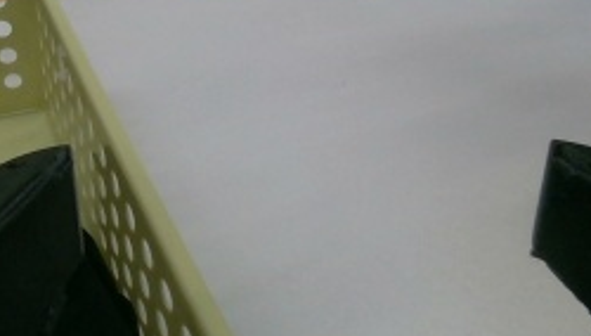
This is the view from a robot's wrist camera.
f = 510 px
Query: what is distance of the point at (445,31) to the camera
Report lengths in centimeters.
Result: Maybe 43.8 cm.
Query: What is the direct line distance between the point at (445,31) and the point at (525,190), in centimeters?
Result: About 18.2 cm, straight-line.
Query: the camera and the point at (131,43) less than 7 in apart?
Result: no
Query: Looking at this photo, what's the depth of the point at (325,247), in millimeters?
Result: Maybe 251 mm.
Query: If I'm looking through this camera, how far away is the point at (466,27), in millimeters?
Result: It's 452 mm away.
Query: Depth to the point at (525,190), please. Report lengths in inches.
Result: Roughly 12.2 in.
